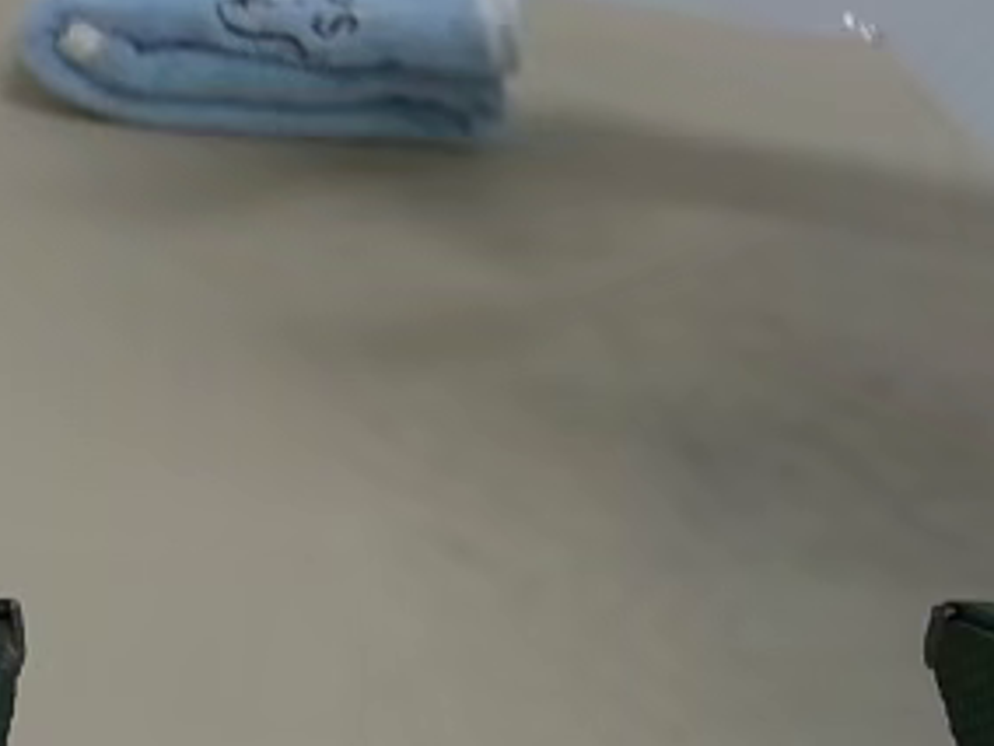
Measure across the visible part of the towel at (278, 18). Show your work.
Actual size ~ 14.9 cm
Opposite edges: (31, 3), (517, 34)
Apparent size = sqrt((517 - 31)**2 + (34 - 3)**2) = 487 px
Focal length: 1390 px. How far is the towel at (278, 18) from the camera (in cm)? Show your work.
Distance from the camera = focal length * actual size / apparent size = 1390 * 14.9 / 487 = 42.5 cm
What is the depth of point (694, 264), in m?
0.405
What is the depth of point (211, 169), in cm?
41.5
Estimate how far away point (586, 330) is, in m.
0.357
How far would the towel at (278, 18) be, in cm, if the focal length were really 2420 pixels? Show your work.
Distance from the camera = focal length * actual size / apparent size = 2420 * 14.9 / 487 = 74.0 cm
